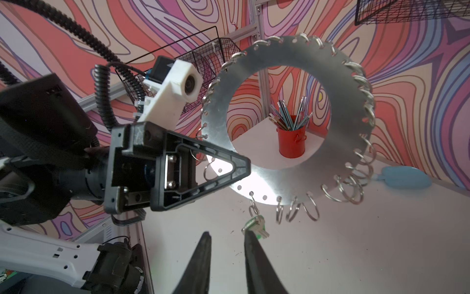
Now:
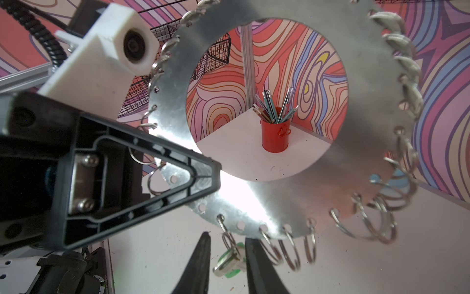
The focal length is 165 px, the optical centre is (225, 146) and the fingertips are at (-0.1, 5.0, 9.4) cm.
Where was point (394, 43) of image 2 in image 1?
[359, 81]
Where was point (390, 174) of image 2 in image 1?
[358, 162]
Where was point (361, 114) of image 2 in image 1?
[341, 125]
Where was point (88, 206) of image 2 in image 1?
[173, 185]
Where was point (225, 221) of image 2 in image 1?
[254, 195]
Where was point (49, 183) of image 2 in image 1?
[146, 173]
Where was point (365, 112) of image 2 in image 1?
[343, 124]
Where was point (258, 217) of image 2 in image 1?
[276, 192]
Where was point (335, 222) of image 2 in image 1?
[324, 193]
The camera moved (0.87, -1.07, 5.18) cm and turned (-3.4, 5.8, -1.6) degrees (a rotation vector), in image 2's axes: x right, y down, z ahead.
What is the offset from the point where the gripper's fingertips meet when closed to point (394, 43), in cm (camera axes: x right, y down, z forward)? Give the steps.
Match in image 1: (359, 81)
Lens distortion: small
Without the rotation = (359, 81) rotated by (3.4, -5.8, 1.6) degrees = (338, 78)
Disparity in x = 338 - 394 = -56 px
Pixels from centre = 338 - 225 = 113 px
Depth = (focal length · move right - pixels from centre · move ahead) / disparity = (165 · 0.87 - 113 · 5.18) / (-56) = (143.55 - 585.34) / (-56) = -441.79 / (-56) = 7.9 cm
Right of the camera ≈ 8.1 cm
Down from the camera ≈ -4.6 cm
From the fingertips = (right, down, depth) - fingertips = (8.1, -4.6, 7.9) - (-0.1, 5.0, 9.4) = (8.2, -9.6, -1.5) cm
Between the fingers? no
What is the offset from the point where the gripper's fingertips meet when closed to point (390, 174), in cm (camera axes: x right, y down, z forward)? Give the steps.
Match in image 1: (358, 162)
Lens distortion: small
Without the rotation = (358, 162) rotated by (3.4, -5.8, 1.6) degrees = (332, 155)
Disparity in x = 332 - 390 = -58 px
Pixels from centre = 332 - 225 = 107 px
Depth = (focal length · move right - pixels from centre · move ahead) / disparity = (165 · 0.87 - 107 · 5.18) / (-58) = (143.55 - 554.26) / (-58) = -410.71 / (-58) = 7.1 cm
Right of the camera = (x - centre x) · depth / focal length = (390 - 225) · 7.1 / 165 = 7.1 cm
Down from the camera = (y - centre y) · depth / focal length = (174 - 146) · 7.1 / 165 = 1.2 cm
From the fingertips = (right, down, depth) - fingertips = (7.1, 1.2, 7.1) - (-0.1, 5.0, 9.4) = (7.2, -3.8, -2.3) cm
Between the fingers? no
